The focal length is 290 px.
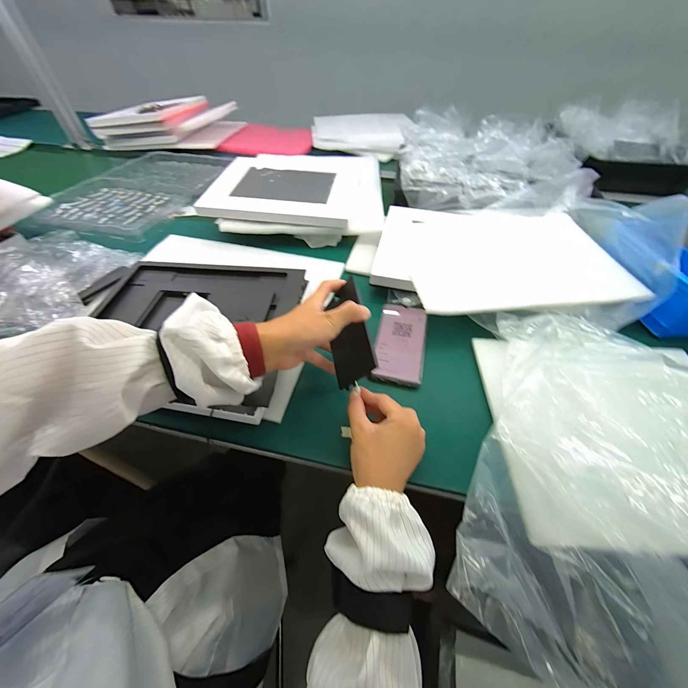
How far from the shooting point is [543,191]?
0.60 m

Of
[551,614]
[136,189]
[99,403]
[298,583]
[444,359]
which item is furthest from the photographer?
[298,583]

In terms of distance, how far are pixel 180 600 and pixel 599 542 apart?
19.16 inches

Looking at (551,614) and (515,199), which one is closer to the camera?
(551,614)

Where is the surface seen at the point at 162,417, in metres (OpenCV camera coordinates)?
(-0.220, 0.088, 0.352)

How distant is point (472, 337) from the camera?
1.422 feet

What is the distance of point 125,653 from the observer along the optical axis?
0.825 feet

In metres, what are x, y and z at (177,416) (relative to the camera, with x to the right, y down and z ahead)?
(-0.201, 0.087, 0.352)

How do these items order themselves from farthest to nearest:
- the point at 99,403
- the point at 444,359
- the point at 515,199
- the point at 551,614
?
the point at 515,199, the point at 444,359, the point at 551,614, the point at 99,403

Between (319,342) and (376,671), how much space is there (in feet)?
0.82

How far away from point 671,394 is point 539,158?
1.954ft

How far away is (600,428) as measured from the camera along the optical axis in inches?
12.08

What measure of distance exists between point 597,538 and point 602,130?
1074mm

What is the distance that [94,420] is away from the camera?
205 millimetres

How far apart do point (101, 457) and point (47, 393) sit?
2.054ft

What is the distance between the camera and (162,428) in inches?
14.07

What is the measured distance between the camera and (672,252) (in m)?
0.41

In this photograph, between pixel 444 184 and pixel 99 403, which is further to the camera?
pixel 444 184

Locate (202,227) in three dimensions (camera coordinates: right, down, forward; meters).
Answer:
(-0.311, -0.257, 0.642)

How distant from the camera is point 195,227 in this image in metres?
0.64

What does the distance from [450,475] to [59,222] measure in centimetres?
89.7

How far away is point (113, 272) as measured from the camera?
51.8cm
